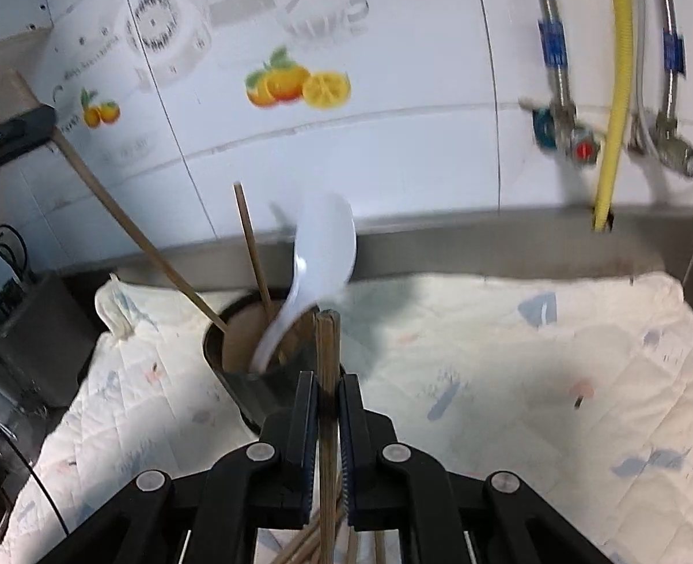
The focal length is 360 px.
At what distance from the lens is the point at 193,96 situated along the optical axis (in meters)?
0.303

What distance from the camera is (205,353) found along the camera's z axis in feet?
0.883

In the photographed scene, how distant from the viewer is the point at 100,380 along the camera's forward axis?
0.408 metres

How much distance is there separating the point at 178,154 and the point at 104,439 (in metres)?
0.357

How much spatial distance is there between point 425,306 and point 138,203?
1.244ft

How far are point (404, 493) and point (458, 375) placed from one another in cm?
27.9

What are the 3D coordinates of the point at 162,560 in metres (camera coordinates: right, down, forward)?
(-0.035, 0.055, 0.046)

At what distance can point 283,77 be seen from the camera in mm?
288

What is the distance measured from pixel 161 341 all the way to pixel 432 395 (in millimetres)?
372

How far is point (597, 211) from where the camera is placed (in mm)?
306

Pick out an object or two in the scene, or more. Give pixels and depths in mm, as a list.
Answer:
- holder [243,346]: 308 mm
- white quilted cloth [525,369]: 311 mm
- white spoon [318,259]: 269 mm

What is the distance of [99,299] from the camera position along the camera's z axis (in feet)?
1.401

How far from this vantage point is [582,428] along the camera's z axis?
0.247 metres

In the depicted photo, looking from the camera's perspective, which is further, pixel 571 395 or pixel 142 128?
pixel 142 128

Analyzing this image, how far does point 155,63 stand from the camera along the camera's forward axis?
0.278 meters

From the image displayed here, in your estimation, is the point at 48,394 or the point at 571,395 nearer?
the point at 571,395

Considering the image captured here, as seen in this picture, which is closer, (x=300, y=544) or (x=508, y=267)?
(x=300, y=544)

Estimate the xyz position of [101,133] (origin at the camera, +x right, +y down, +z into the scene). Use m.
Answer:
(-0.300, -0.187, 0.331)
